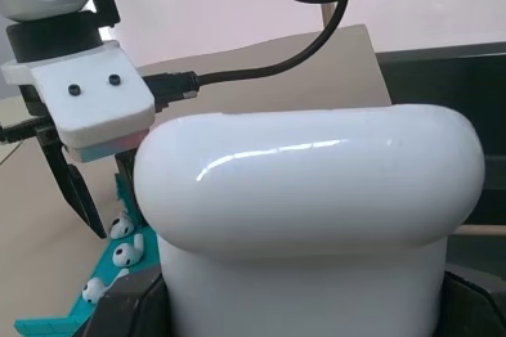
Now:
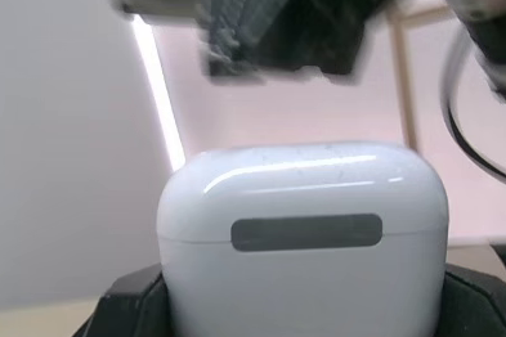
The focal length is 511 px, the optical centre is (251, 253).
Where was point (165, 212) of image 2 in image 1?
moved
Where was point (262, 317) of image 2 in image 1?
moved
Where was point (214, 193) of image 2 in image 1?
moved
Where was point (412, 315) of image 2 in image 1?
moved
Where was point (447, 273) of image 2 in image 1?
on the gripper
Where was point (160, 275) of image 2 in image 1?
on the gripper
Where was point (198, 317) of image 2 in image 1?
moved
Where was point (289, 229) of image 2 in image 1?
moved
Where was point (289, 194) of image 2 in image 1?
moved
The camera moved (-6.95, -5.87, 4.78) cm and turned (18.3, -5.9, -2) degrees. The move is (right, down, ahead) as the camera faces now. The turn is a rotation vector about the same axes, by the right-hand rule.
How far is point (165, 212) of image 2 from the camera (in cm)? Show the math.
Match in image 1: it moved, so can't triangulate
Depth by eye: about 8.5 cm
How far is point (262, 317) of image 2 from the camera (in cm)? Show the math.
Match in image 1: it moved, so can't triangulate
Depth by eye: about 8.9 cm
